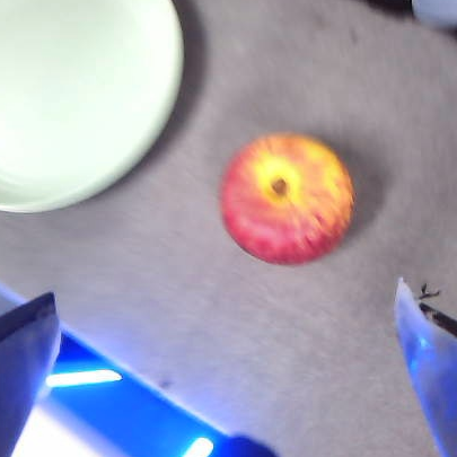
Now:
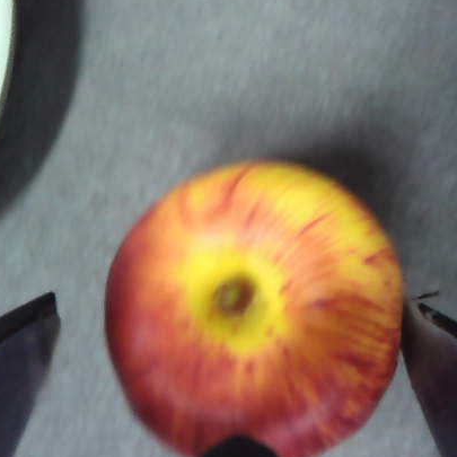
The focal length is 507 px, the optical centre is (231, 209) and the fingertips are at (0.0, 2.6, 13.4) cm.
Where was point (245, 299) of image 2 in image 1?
[283, 187]
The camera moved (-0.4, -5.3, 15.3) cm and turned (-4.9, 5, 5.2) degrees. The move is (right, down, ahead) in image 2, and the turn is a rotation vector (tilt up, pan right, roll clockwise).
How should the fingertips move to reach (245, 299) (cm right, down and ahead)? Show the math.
Match in image 1: (283, 187)
Lens distortion: small
Corrected for the turn = (283, 187) rotated by (4.9, -5, -5.2) degrees = (235, 141)
Disparity in y = 141 - 299 = -158 px
Pixels from centre = 141 - 209 = -68 px
Depth = (focal length * move down - pixels from centre * move ahead) / disparity = (507 * (-5.3) - (-68) * 15.3) / (-158) = (-2687.1 - (-1040.4)) / (-158) = -1646.7 / (-158) = 10.4 cm
Right of the camera = (x - centre x) * depth / focal length = (245 - 231) * 10.4 / 507 = 0.3 cm
Down from the camera = (y - centre y) * depth / focal length = (299 - 209) * 10.4 / 507 = 1.8 cm
From the fingertips = (right, down, depth) - fingertips = (0.3, 1.8, 10.4) - (0.0, 2.6, 13.4) = (0.3, -0.8, -3.0) cm
Between the fingers? maybe
